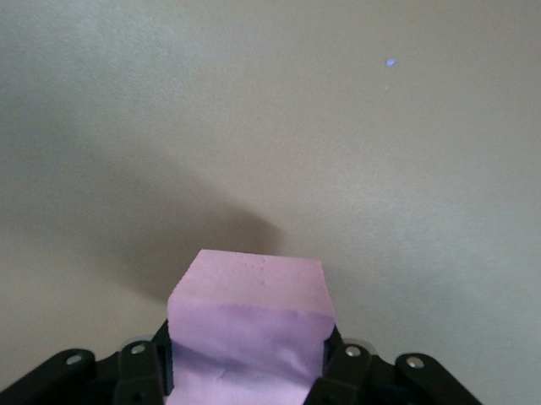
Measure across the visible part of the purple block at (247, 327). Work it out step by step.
Real span ≈ 6.3 cm
Edge pixels: (169, 327), (333, 327)
Span in pixels = 333 − 169 = 164 px
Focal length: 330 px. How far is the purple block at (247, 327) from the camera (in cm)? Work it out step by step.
Distance = focal length × real span / span in pixels = 330 × 6.3 / 164 = 12.7 cm
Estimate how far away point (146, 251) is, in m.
0.209
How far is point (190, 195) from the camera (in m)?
0.204
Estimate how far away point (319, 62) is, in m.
0.194
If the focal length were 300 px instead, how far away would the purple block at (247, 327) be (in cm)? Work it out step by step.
Distance = focal length × real span / span in pixels = 300 × 6.3 / 164 = 11.5 cm
